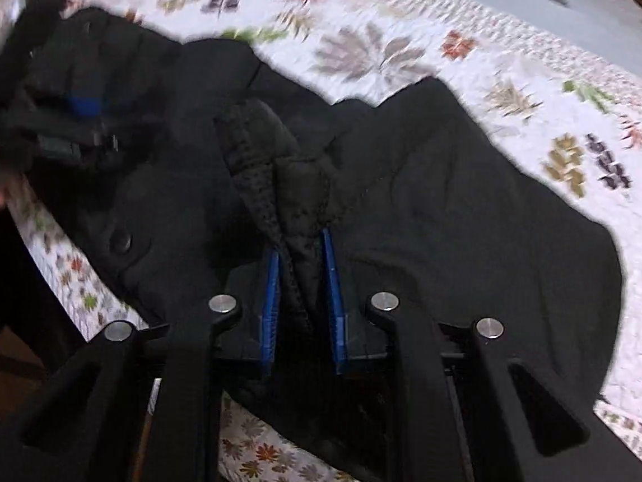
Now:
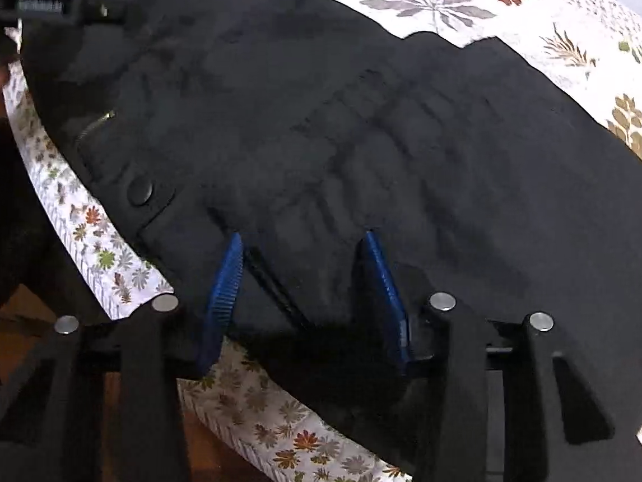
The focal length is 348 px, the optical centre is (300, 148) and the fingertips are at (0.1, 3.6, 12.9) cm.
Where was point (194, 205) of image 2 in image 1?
[168, 253]
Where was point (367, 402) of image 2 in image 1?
[320, 412]
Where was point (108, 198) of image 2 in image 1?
[92, 247]
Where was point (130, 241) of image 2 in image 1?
[110, 285]
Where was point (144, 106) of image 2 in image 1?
[122, 172]
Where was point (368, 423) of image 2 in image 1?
[322, 432]
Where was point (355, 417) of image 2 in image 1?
[310, 427]
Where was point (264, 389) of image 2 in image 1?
[228, 409]
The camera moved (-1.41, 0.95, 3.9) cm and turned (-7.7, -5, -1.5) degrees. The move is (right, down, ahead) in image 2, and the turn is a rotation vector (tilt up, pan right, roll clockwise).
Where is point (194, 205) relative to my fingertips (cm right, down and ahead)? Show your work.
Same point in image 1: (168, 253)
Lens distortion: too large to triangulate
Estimated depth ≈ 17.0 cm
Right of the camera ≈ -5.4 cm
Down from the camera ≈ 2.9 cm
Offset = (right, down, depth) − fingertips = (-5.4, 2.9, 17.0) − (0.1, 3.6, 12.9) = (-5.5, -0.7, 4.1) cm
Is that point where the fingertips would close? no
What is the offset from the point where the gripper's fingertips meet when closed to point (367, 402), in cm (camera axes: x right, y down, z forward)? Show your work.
Same point in image 1: (320, 412)
Lens distortion: too large to triangulate
Estimated depth ≈ 11.6 cm
Right of the camera ≈ 2.8 cm
Down from the camera ≈ 10.7 cm
Offset = (right, down, depth) − fingertips = (2.8, 10.7, 11.6) − (0.1, 3.6, 12.9) = (2.7, 7.1, -1.3) cm
Is that point where the fingertips would close? no
